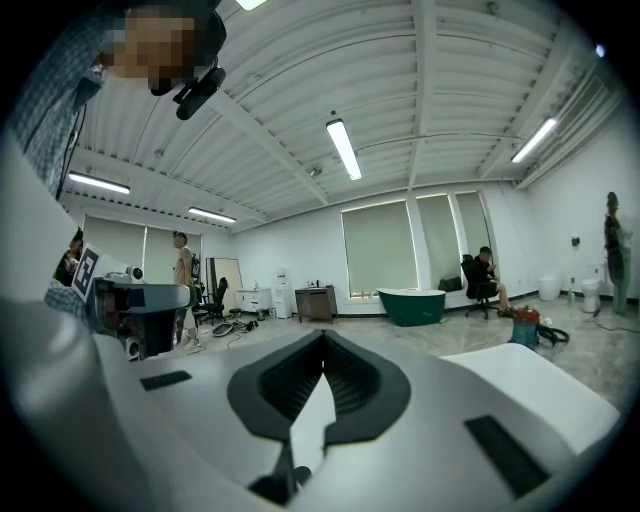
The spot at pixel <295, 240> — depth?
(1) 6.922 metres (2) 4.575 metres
2
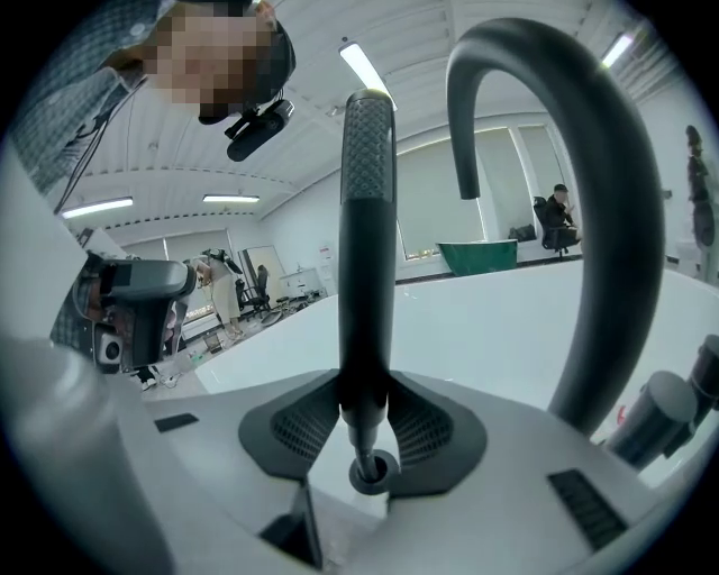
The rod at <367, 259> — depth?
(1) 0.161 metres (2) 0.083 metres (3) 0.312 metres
2
